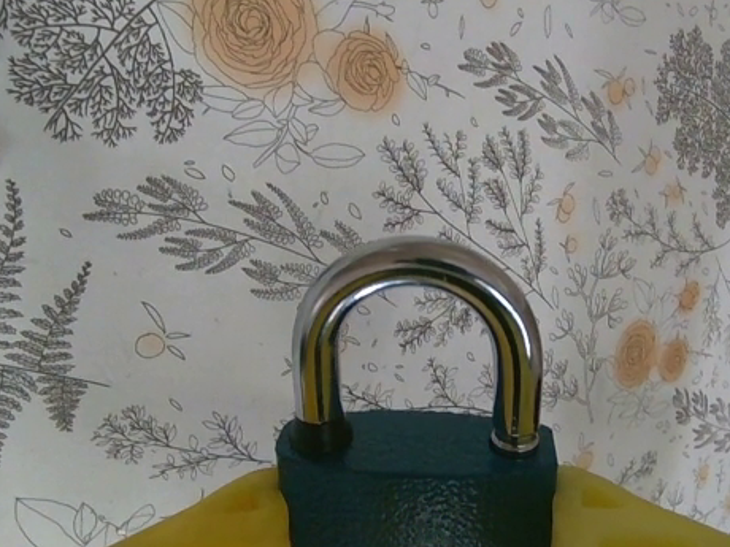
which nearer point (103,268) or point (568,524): point (568,524)
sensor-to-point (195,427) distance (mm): 206
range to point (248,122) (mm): 198
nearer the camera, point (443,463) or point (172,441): point (443,463)
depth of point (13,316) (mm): 174
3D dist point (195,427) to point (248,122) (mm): 100
